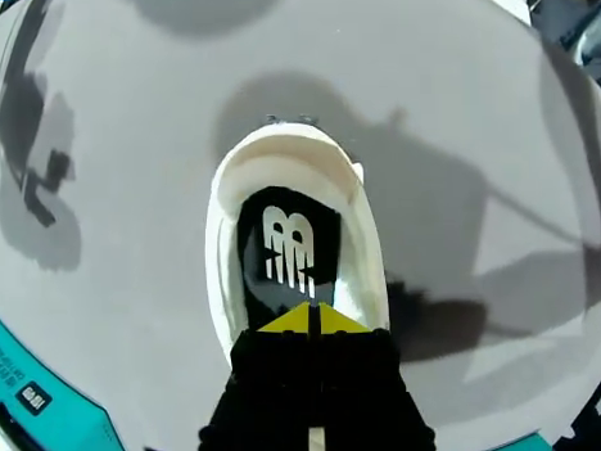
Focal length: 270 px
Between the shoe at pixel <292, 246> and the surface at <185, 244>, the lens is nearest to the shoe at pixel <292, 246>.
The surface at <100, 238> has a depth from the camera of 0.205 m.
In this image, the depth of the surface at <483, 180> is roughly 0.190 m.
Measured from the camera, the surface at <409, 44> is 0.174 m away.
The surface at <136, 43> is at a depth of 0.177 m.
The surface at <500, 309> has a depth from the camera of 0.209 m.
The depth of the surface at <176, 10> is 0.172 m.
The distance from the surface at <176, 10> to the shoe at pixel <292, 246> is 0.234 m.
